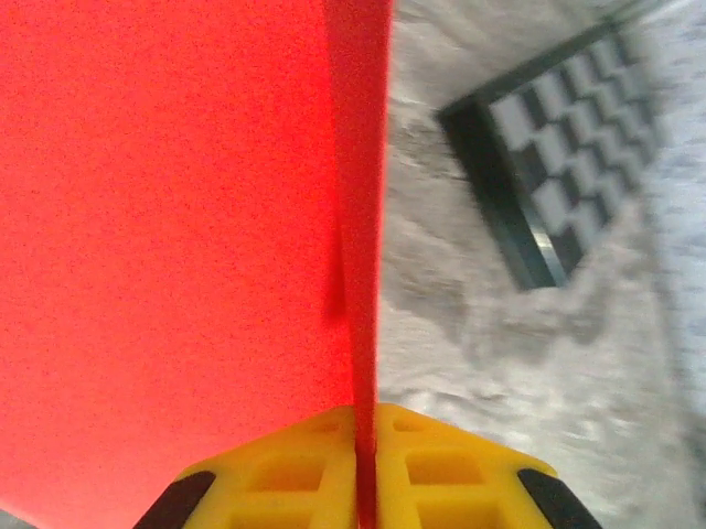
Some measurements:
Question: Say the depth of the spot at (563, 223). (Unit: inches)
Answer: Approximately 14.8 inches.

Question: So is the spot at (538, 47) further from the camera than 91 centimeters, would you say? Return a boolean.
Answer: False

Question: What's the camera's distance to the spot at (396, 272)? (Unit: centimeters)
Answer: The depth is 30.9 centimeters.

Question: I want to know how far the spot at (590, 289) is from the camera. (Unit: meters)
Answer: Somewhere near 0.471 meters.

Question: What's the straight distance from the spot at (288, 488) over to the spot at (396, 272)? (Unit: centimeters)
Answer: It comes to 24.3 centimeters.

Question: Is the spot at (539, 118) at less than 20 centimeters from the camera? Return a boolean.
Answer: False

